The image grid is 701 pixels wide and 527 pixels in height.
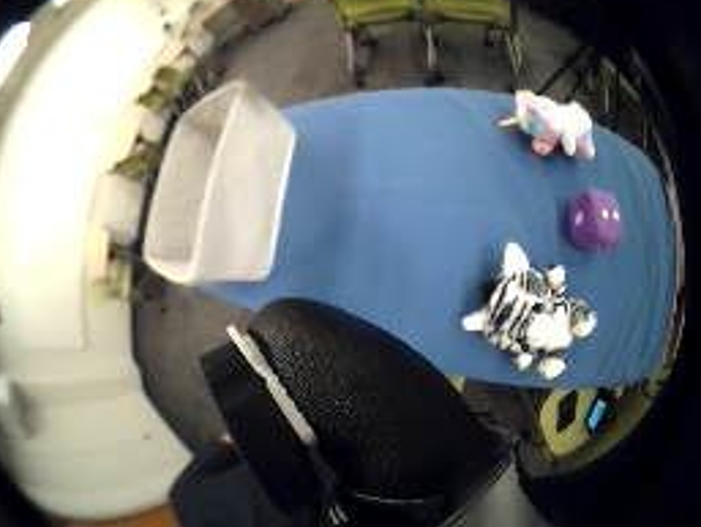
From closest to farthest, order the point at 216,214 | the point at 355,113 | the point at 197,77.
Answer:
the point at 216,214, the point at 355,113, the point at 197,77

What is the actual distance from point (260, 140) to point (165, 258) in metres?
0.326

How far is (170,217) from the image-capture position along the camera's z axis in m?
0.339

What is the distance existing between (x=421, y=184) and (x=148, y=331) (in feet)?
9.119

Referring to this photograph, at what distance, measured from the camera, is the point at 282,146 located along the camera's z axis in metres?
0.350

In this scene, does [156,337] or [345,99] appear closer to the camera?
[345,99]

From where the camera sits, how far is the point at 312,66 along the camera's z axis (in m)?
1.175

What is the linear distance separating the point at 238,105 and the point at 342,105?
21.1 cm

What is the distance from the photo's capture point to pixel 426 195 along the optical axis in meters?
0.308

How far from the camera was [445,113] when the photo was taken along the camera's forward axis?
297mm

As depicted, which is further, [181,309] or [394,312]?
[181,309]

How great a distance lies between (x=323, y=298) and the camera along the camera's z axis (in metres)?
0.350

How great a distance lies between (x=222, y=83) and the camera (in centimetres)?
148.9

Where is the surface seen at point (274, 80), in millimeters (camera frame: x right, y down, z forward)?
(-541, -1531, 1274)

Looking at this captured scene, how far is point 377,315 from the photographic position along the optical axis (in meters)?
0.324

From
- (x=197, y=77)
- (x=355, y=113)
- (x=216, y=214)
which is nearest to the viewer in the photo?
(x=216, y=214)

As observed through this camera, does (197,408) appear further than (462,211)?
Yes

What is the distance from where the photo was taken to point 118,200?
1339mm

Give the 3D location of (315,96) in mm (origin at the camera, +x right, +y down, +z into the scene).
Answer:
(-174, -1124, 1154)

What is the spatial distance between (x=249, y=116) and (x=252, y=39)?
9.282 feet

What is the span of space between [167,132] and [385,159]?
2915 millimetres

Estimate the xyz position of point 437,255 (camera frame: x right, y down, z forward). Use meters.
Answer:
(0.125, -0.009, 0.303)

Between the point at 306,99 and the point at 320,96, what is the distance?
0.107 meters
